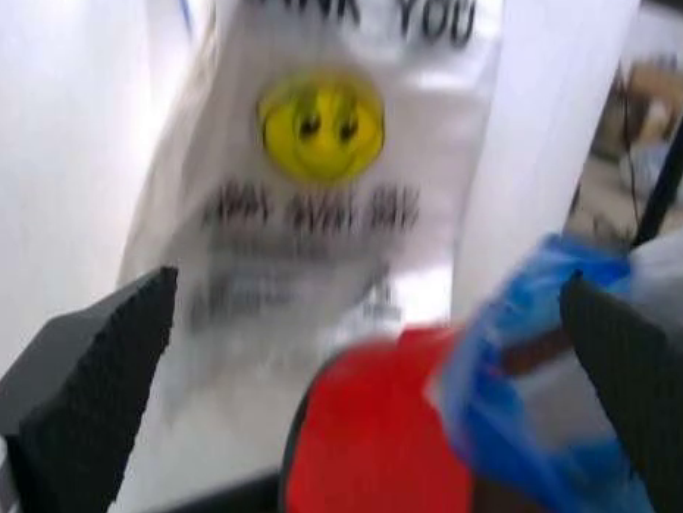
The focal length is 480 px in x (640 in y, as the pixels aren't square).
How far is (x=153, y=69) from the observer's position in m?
0.339

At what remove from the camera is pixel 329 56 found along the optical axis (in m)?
0.368

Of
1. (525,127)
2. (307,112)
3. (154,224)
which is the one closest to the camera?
(154,224)

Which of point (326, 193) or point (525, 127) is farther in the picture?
point (525, 127)

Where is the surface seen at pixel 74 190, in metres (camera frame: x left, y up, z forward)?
(0.192, 0.035, 0.336)

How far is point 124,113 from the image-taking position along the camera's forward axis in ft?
1.110

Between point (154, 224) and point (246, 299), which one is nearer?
point (154, 224)

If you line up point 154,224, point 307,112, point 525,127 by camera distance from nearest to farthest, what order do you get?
point 154,224 → point 307,112 → point 525,127

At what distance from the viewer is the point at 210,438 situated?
484 mm

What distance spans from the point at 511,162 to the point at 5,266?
538 mm

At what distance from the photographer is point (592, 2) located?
594mm

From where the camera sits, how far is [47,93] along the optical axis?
0.308 meters

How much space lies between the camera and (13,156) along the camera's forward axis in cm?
30.9

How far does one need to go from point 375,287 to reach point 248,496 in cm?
24.0

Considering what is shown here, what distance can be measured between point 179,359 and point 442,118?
27.6 cm

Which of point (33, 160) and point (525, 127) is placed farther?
point (525, 127)

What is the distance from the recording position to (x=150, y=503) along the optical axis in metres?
0.469

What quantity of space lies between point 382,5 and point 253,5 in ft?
0.331

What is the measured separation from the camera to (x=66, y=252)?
347 mm

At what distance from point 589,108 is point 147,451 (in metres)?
0.639

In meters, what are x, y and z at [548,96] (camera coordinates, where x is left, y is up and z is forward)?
(-0.255, 0.147, 0.606)

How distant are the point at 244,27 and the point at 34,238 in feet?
0.615

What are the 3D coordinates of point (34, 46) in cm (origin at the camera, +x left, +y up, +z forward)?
(19.4, 9.9, 29.6)
